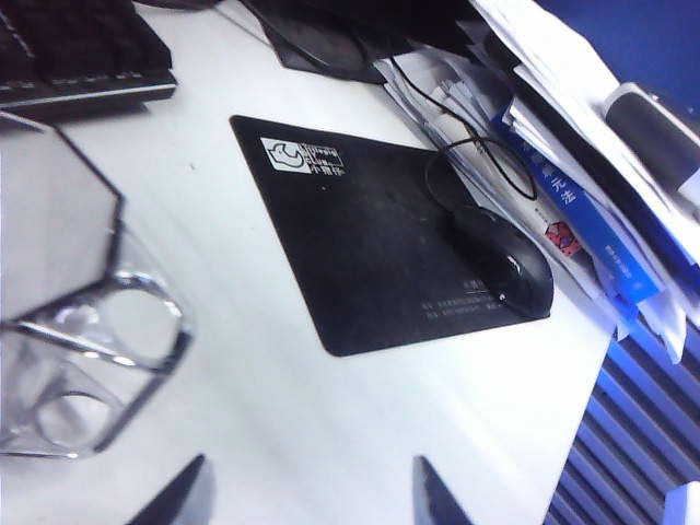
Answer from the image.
Centering the tool tip on the mouse at <509, 256> calls for a sideways translation of 13.0 centimetres to the right.
